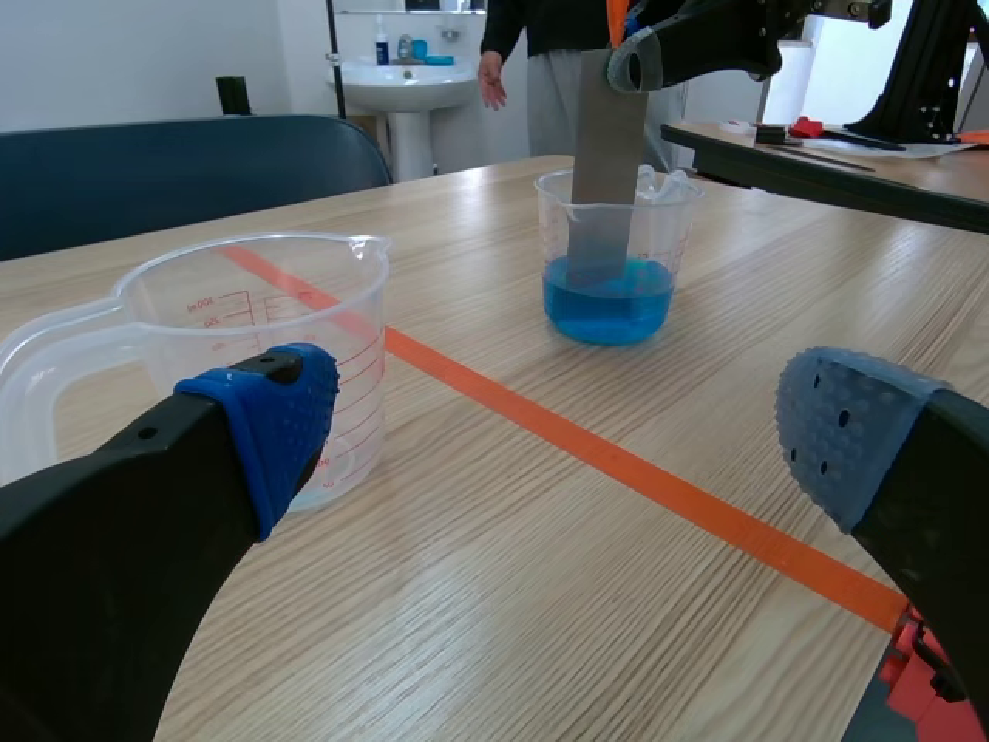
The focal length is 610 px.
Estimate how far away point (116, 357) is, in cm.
17.9
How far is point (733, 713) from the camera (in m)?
0.168
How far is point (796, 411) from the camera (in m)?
0.103
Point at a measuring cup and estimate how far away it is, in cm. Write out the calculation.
Position in the image: (606, 305)
Opposite edges: (545, 260), (682, 252)
Size in the image = √((682 − 545)² + (260 − 252)²) = 137 px
Actual size ≈ 7.6 cm
Distance from the camera = focal length × actual size / size in the image = 610 × 7.6 / 137 = 33.8 cm
